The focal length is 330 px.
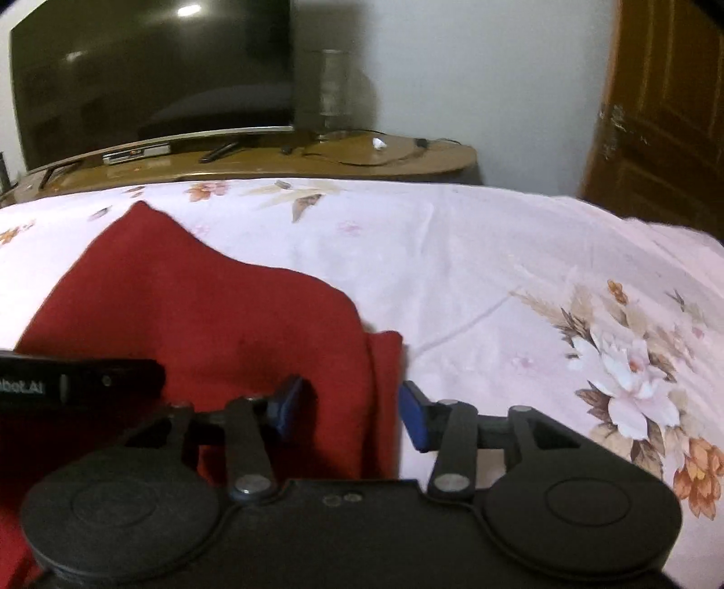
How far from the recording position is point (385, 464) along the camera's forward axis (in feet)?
0.453

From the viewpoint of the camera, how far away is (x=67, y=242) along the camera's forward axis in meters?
0.311

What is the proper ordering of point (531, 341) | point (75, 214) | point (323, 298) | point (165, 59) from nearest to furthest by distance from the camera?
point (323, 298) → point (531, 341) → point (75, 214) → point (165, 59)

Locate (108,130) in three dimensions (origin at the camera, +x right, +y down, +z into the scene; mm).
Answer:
(-755, -547, 734)

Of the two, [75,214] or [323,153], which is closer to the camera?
[75,214]

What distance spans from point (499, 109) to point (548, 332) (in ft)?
3.173

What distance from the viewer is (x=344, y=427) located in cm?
13.8

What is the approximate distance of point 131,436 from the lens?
0.069 metres

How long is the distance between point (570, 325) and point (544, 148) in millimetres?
1008

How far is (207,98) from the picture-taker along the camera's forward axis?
2.303 feet

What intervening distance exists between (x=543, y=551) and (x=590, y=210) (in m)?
0.534

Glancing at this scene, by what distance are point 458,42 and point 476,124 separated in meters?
0.282

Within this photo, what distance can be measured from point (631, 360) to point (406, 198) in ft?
0.980

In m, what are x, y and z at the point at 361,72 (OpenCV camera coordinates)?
(0.027, -0.713, 0.849)

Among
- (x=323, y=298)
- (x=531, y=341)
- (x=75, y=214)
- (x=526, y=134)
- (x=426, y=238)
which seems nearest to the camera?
(x=323, y=298)

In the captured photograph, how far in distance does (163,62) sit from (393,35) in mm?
661

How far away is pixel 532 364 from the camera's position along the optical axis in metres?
0.205

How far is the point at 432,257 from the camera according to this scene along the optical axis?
0.293 metres

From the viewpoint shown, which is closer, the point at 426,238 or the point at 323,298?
the point at 323,298

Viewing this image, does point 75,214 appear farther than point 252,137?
No

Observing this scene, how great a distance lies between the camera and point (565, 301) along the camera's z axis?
0.254 meters

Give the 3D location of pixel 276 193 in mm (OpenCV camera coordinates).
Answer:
(-90, -135, 378)

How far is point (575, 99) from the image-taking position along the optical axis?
2.579 feet
